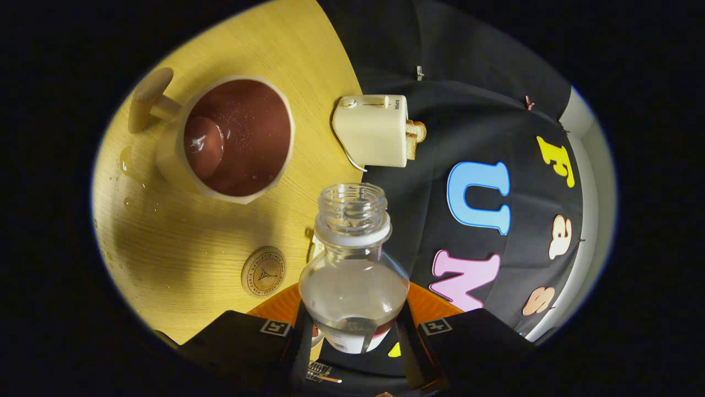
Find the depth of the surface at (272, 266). 227 millimetres
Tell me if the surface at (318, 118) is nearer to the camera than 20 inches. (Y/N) Y
